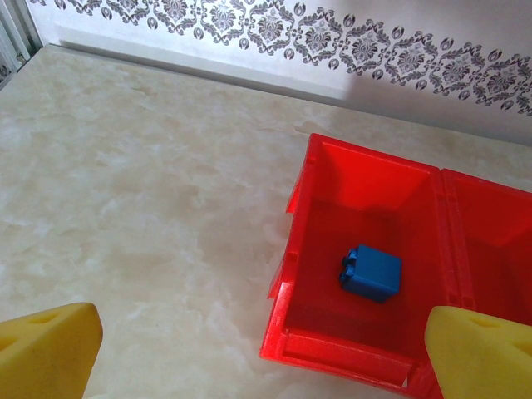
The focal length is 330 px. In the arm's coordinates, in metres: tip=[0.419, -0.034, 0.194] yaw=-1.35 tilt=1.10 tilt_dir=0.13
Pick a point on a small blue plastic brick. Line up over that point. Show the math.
Small blue plastic brick: at (370, 274)
Where the gripper would land: (216, 394)
Offset right in the picture ≈ 0.117 m
Offset up in the picture ≈ 0.086 m
Picture right, in the arm's axes = (cos(yaw), sin(yaw)) = (cos(-1.35), sin(-1.35)) = (0.219, -0.976)
Picture up, in the arm's axes = (-sin(yaw), cos(yaw)) = (0.976, 0.219)
Move = offset right · picture right + offset up · picture up = 0.117 · (0.219, -0.976) + 0.086 · (0.976, 0.219) = (0.110, -0.095) m
New position = tip + move = (0.419, -0.034) + (0.110, -0.095) = (0.529, -0.129) m
Distance to move = √(0.110² + (-0.095)²) = 0.145 m
Lined up before moving (within 0.02 m)? 0.145 ≥ 0.02, so no
